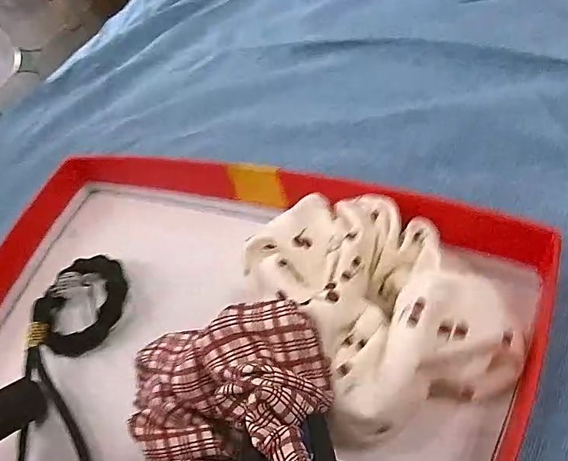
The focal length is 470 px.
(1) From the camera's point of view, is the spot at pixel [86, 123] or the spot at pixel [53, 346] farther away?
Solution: The spot at pixel [86, 123].
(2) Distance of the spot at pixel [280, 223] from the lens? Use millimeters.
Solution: About 149 mm.
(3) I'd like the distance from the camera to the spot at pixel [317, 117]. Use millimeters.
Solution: About 250 mm.
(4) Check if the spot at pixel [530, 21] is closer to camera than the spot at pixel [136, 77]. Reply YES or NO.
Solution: YES.
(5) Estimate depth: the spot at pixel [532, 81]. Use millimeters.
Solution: About 216 mm.
